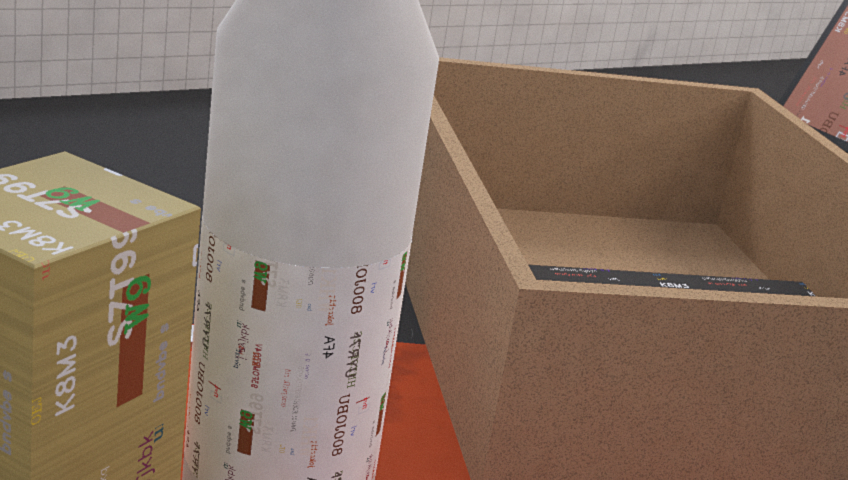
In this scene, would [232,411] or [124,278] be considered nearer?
[124,278]

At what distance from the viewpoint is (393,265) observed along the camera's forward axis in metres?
0.487

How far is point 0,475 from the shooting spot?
0.406 metres

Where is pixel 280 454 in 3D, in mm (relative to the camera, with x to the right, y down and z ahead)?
(-60, 89, 499)

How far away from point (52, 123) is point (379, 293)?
2.024ft

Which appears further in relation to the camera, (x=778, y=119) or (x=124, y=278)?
(x=778, y=119)

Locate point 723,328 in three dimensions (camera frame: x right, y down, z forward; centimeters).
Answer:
(14.6, 4.3, 58.6)

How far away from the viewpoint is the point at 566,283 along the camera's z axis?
572 millimetres

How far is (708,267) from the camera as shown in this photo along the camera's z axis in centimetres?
92.3

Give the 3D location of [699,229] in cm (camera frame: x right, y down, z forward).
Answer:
(22.8, -0.9, 99.6)

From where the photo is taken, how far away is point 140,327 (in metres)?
0.420

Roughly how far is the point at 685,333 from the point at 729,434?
6.8 cm

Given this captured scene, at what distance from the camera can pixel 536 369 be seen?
1.898 ft

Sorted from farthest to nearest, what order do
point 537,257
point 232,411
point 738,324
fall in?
point 537,257
point 738,324
point 232,411

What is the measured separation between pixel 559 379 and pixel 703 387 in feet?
0.248

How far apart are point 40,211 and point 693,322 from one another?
31.9cm

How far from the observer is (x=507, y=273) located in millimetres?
580

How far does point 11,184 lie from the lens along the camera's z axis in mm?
421

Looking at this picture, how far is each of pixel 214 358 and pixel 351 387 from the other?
0.189ft

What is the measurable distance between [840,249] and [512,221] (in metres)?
0.252

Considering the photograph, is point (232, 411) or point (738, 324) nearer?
point (232, 411)

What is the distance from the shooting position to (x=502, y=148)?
95.2cm

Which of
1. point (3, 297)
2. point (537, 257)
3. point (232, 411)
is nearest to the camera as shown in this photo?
point (3, 297)
